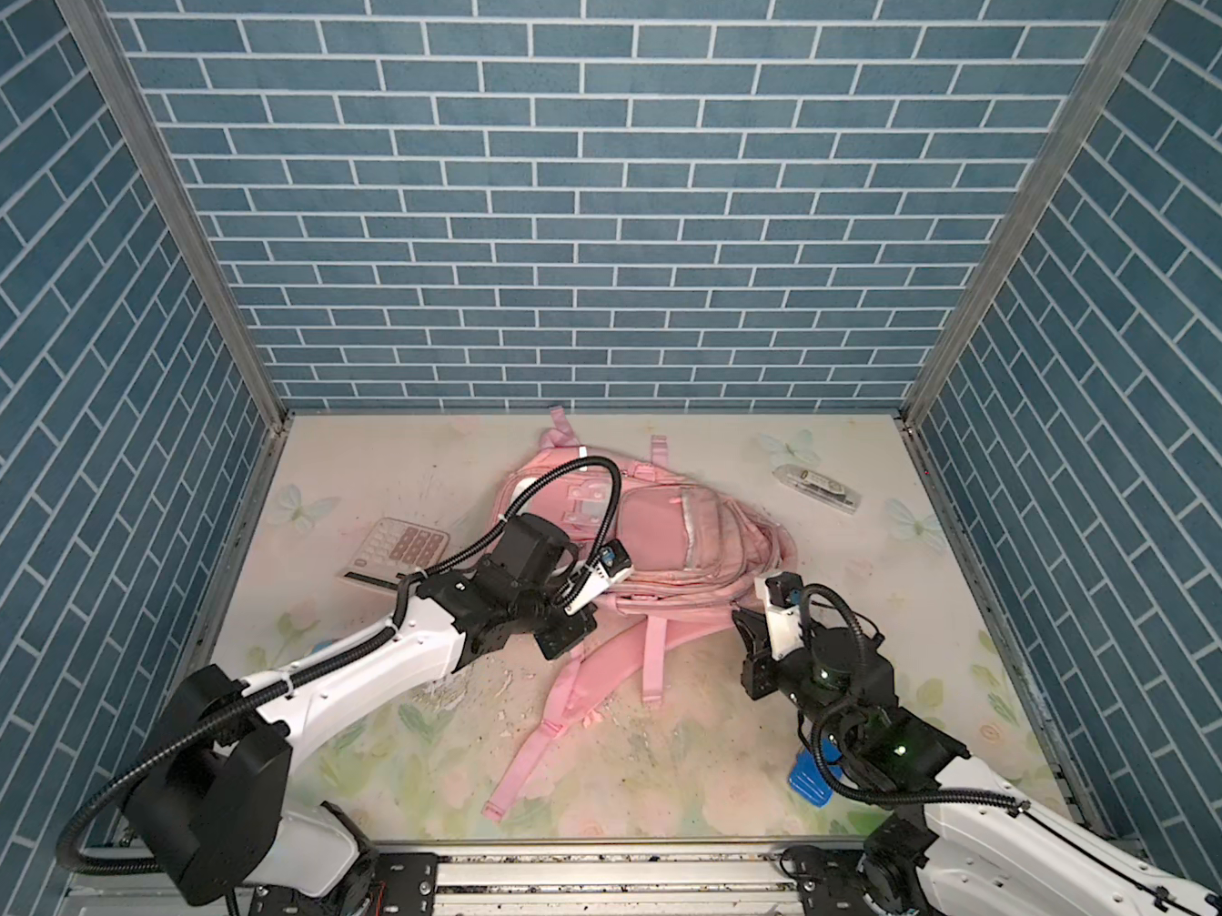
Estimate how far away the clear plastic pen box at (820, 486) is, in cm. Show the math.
Endpoints: (782, 467), (858, 506)
Actual size ~ 13.6 cm
Size in pixels = sqrt((858 - 782)**2 + (506 - 467)**2) = 85 px
Focal length ~ 670 px
Distance = focal length * actual size / size in pixels = 670 * 13.6 / 85 = 107.2 cm
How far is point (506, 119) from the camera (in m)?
0.87
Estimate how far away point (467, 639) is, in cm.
59.6
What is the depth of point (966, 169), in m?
0.93
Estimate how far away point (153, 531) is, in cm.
90.5
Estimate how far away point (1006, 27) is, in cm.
79.6
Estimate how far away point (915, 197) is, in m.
0.96
